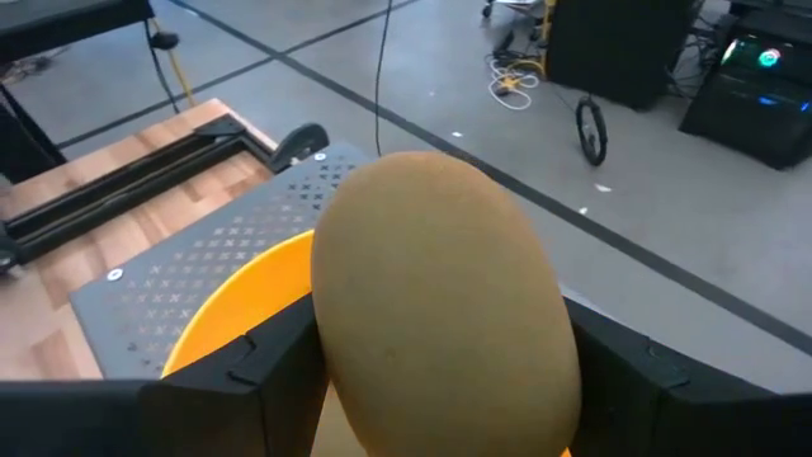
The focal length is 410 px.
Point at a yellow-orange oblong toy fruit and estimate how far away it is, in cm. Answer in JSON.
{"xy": [444, 319], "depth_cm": 6.7}
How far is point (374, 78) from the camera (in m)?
2.575
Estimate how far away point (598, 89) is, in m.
2.224
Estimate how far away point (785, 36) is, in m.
1.599
